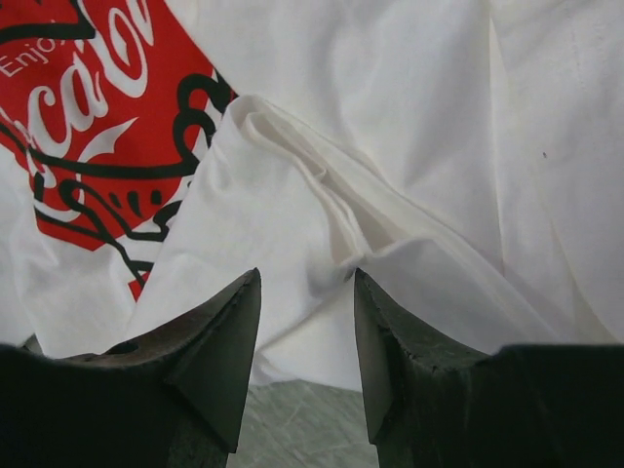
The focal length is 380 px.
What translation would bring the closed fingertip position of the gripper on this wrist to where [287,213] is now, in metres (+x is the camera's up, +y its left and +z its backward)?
(0.027, 0.009, -0.023)

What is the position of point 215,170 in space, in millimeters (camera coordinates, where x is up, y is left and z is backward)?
(28, 48, -176)

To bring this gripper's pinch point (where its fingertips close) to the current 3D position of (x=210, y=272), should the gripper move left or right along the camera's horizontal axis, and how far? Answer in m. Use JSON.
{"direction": "left", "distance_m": 0.051}

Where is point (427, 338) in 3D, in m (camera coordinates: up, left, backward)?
(-0.023, -0.023, -0.083)

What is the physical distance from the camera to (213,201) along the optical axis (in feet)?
0.601

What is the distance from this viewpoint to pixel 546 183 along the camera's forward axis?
0.139 meters

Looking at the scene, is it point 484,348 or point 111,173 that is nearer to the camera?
point 484,348

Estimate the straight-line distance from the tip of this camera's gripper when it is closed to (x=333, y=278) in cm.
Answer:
2.4

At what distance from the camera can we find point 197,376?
76 mm

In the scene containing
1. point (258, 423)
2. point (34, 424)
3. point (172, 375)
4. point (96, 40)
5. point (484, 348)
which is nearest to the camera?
point (34, 424)

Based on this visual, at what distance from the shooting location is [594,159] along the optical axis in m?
0.131

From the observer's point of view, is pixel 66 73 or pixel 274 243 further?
pixel 66 73

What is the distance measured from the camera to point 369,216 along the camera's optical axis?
16.4 centimetres

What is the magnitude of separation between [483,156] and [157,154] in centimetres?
16.5

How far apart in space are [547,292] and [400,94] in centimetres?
9.8

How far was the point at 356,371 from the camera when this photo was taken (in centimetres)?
19.4

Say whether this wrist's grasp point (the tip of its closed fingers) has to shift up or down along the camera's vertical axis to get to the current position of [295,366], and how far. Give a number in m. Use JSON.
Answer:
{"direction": "down", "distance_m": 0.052}

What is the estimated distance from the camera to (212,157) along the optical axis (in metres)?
0.175

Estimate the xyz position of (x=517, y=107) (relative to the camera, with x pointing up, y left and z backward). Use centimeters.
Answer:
(4.4, -7.0, -13.5)

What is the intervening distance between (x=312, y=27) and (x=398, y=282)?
0.110 meters

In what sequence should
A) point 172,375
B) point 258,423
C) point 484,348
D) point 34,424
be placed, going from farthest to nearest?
point 258,423 → point 484,348 → point 172,375 → point 34,424

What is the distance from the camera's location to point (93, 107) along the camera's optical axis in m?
0.216

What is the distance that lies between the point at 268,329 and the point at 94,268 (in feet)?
0.505

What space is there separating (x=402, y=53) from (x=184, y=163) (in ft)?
0.406

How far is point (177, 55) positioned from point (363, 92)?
95 mm

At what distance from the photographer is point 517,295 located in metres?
0.152

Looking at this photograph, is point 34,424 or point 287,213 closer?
point 34,424
